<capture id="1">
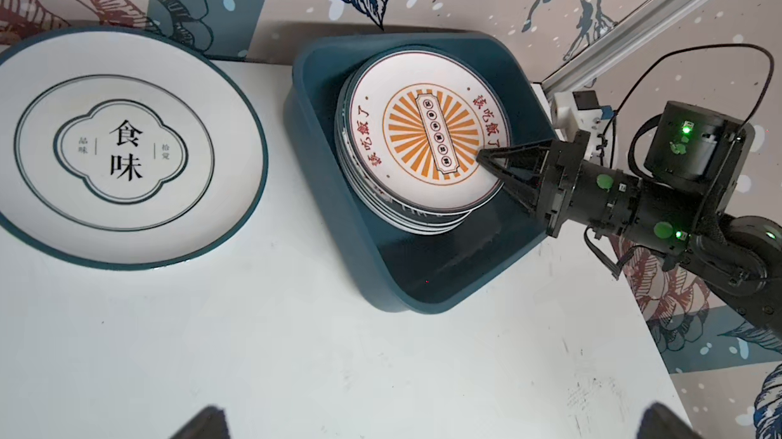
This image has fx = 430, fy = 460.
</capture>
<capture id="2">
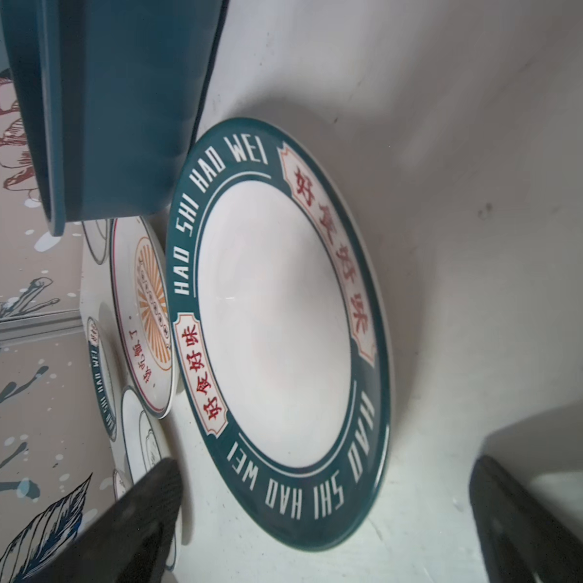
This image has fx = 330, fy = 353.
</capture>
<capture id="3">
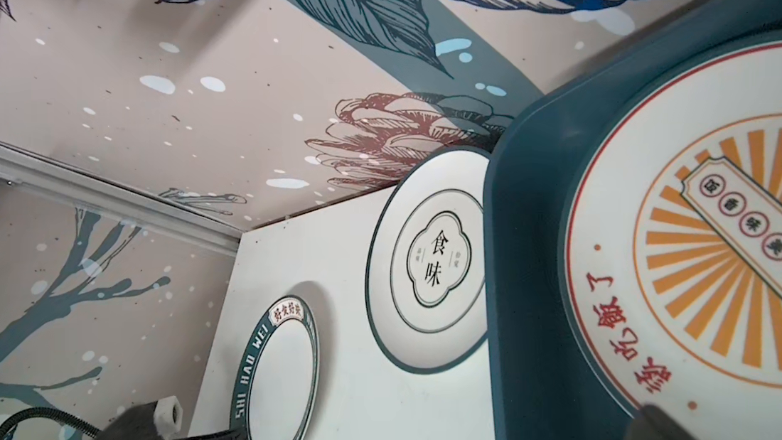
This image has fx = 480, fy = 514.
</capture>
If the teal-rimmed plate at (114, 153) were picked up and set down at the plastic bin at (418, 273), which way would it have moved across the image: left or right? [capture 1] Right
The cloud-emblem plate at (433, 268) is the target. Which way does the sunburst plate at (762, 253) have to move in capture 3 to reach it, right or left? Left
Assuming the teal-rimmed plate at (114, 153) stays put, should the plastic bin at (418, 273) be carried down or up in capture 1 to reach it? Up
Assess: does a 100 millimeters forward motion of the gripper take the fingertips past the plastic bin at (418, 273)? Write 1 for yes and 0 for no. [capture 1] 0
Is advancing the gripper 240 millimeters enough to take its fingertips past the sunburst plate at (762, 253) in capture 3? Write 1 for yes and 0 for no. 1
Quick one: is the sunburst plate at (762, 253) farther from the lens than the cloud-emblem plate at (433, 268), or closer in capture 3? Closer
